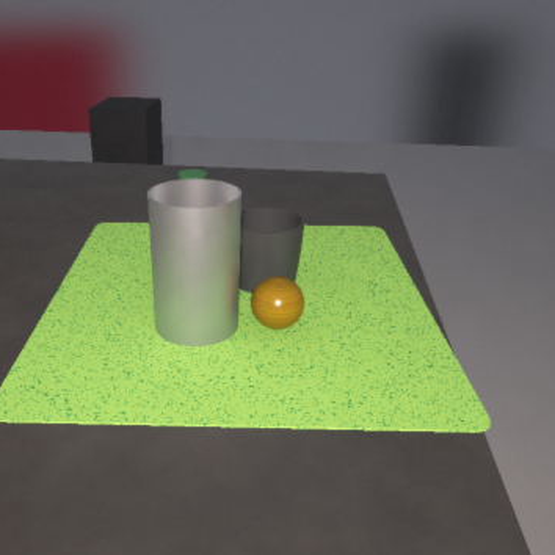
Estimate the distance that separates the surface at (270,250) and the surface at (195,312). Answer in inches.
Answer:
5.1 in.
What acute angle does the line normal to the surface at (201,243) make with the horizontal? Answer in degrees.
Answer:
0°.
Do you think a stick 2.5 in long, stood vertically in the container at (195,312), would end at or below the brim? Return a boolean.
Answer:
True
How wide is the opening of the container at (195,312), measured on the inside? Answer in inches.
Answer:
3.2 in.
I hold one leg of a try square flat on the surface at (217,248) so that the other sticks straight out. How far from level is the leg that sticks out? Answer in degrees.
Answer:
1°.
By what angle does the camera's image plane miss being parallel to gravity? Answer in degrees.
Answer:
25°.
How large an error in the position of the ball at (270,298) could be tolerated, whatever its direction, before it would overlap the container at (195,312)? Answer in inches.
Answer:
0.5 in.
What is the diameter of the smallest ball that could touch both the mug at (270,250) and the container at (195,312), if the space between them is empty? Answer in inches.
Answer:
1.7 in.
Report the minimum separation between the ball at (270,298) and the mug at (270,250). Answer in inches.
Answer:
1.5 in.
